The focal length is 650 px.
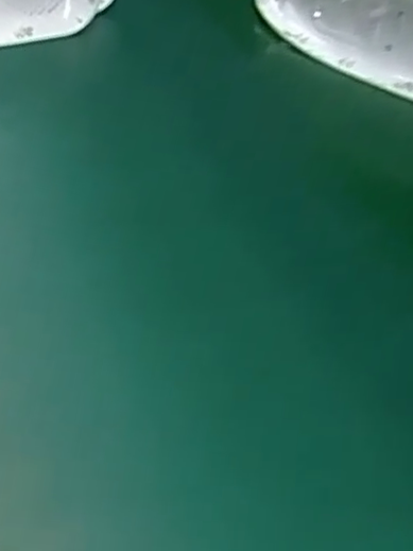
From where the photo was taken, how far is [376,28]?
41.1 centimetres

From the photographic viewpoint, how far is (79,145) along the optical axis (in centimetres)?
44.5

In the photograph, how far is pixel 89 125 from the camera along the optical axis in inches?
17.39

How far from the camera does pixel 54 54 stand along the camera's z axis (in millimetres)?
400

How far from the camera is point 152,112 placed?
46.0 centimetres

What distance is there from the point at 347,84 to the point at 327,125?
0.040 meters

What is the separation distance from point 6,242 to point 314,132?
0.229 metres

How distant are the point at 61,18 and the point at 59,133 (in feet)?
0.233

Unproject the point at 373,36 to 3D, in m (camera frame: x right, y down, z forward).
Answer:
(0.097, -0.141, 0.416)

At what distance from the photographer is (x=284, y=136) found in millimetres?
493

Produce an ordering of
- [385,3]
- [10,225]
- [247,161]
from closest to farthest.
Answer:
[385,3], [10,225], [247,161]

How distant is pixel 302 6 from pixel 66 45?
0.157 meters

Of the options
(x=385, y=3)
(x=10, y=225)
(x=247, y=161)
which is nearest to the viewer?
(x=385, y=3)

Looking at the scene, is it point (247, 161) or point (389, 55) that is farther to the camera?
point (247, 161)

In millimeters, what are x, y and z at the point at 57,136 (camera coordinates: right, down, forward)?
(-101, -92, 436)

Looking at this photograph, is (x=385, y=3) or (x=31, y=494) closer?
(x=385, y=3)

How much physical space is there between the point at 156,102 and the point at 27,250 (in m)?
0.139

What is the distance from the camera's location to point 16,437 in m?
0.489

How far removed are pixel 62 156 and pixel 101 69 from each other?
6.3 cm

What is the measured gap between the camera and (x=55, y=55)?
0.401 meters

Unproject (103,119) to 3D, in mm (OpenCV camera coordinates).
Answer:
(-71, -104, 443)

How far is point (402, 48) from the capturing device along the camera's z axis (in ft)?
1.348
